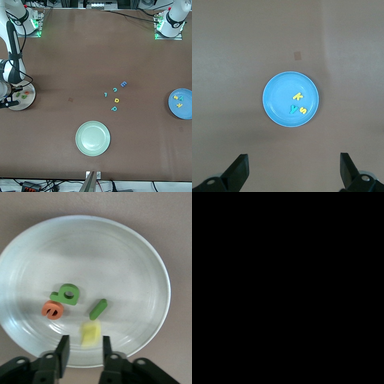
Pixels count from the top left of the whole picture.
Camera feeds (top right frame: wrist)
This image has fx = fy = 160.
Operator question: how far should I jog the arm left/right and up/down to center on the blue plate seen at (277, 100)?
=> 3.5 inches to the left, 0.7 inches up
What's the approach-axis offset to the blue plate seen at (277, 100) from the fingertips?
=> Roughly 15.9 inches
